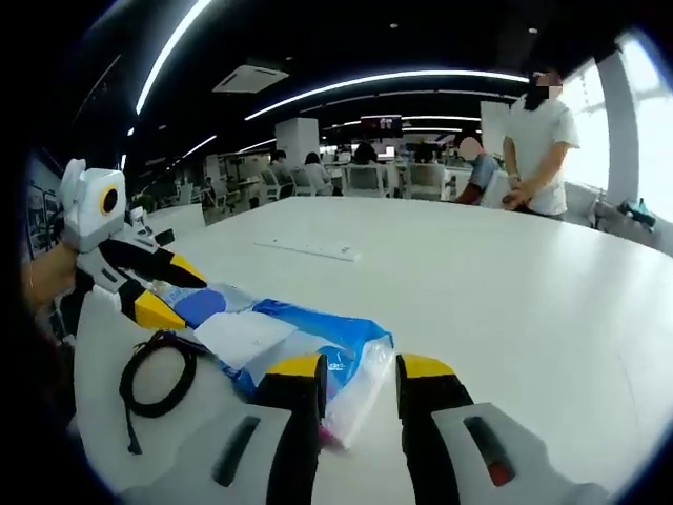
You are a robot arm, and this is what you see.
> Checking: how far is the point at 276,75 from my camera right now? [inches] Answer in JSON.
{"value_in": 90}
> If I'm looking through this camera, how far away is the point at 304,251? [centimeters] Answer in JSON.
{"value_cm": 46}
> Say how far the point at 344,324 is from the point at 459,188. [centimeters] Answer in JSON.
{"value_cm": 341}
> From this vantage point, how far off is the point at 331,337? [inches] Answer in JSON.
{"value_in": 6}
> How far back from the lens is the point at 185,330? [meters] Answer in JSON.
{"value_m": 0.22}
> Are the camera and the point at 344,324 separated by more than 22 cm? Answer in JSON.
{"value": false}
